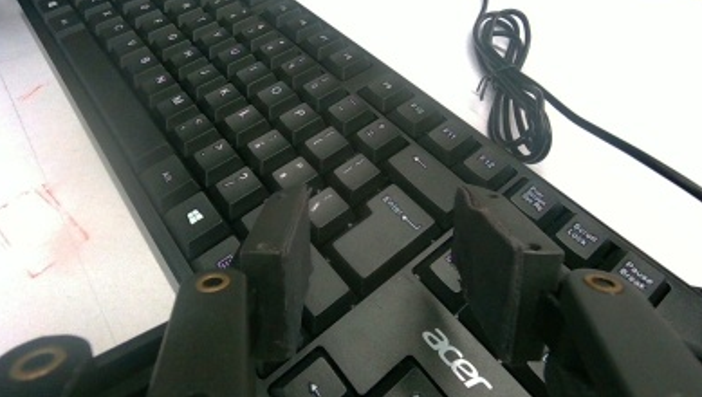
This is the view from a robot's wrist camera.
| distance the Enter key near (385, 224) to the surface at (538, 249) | 0.069 m |
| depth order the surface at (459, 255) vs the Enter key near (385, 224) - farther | The Enter key near (385, 224) |
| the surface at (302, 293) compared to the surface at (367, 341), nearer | The surface at (302, 293) |
